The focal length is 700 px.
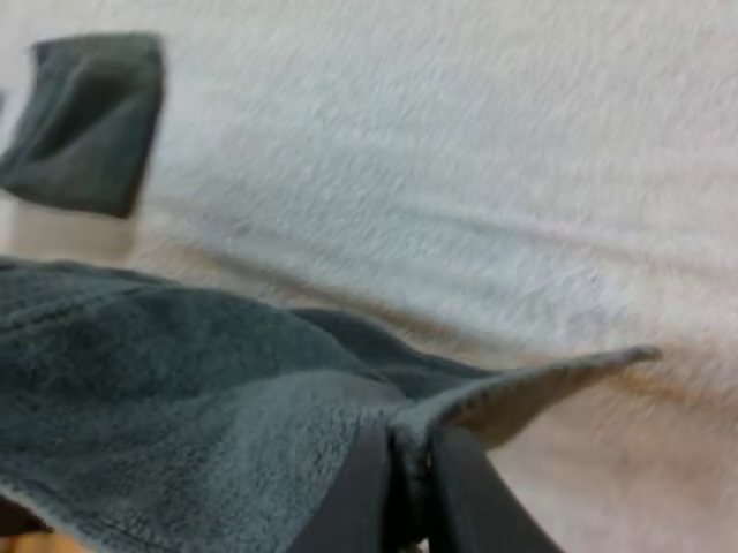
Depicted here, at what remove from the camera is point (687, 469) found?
38.1cm

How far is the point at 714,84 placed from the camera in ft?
1.31

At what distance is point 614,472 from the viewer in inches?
15.64

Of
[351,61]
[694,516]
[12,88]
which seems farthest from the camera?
[12,88]

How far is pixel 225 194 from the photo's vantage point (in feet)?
1.80

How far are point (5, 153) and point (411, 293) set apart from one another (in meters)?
0.41

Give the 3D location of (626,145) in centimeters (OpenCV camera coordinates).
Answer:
(14.7, -8.4, 41.7)

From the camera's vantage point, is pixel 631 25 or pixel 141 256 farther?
pixel 141 256

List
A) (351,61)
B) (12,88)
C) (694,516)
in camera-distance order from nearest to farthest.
(694,516) < (351,61) < (12,88)

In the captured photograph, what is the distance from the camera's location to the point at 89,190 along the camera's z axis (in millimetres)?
588

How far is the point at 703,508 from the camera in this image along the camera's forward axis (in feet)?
1.23

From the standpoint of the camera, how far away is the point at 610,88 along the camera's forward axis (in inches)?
16.75

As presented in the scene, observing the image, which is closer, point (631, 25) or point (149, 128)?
point (631, 25)

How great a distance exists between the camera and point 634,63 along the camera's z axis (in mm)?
421

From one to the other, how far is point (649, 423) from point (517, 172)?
170mm

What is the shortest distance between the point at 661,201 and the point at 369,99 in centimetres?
21.2

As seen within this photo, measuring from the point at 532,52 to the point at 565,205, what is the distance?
0.10 m

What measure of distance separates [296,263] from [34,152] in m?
0.27

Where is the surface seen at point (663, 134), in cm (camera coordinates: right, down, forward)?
(16.5, -8.9, 40.9)

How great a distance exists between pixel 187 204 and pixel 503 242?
265 mm

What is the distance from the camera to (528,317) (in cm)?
43.0

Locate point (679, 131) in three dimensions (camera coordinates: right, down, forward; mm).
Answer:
(173, -89, 405)
